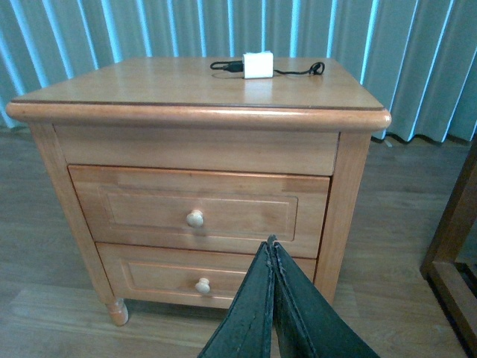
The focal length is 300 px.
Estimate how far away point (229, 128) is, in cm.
36.3
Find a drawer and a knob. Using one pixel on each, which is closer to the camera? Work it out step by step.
Drawer: pixel (133, 205), depth ≈ 45.0 cm
Knob: pixel (203, 287), depth ≈ 51.0 cm
Depths: 45.0 < 51.0
Answer: drawer
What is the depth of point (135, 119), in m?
0.362
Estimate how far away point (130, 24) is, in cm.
136.7
